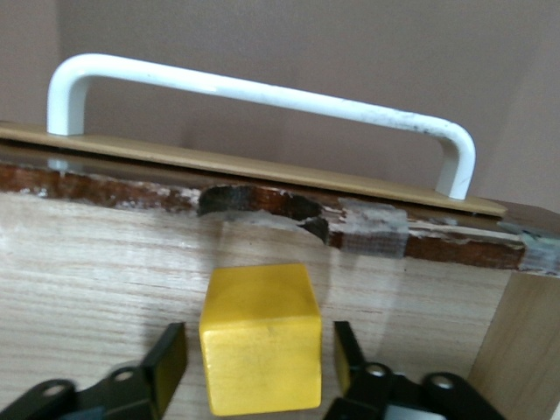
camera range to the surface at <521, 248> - 11 cm
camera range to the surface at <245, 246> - 17 cm
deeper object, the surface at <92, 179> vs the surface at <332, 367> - the surface at <332, 367>
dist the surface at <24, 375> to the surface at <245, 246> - 15 cm
